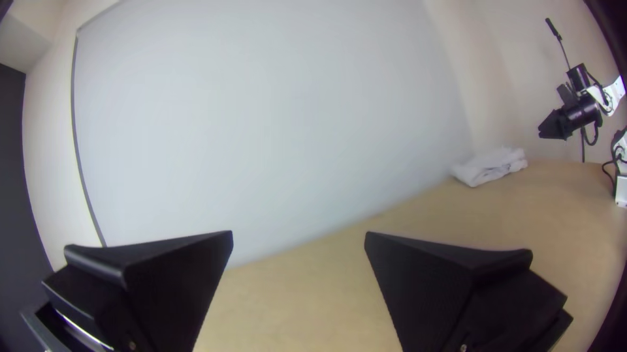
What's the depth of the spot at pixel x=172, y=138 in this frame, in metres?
0.674 m.
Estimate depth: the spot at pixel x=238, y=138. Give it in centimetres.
72.1 cm.
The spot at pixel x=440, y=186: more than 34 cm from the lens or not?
Yes.
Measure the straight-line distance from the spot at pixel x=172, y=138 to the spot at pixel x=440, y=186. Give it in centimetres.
91.5 cm.
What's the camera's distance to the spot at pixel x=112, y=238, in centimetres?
64.9 cm.
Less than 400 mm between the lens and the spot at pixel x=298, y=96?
No.
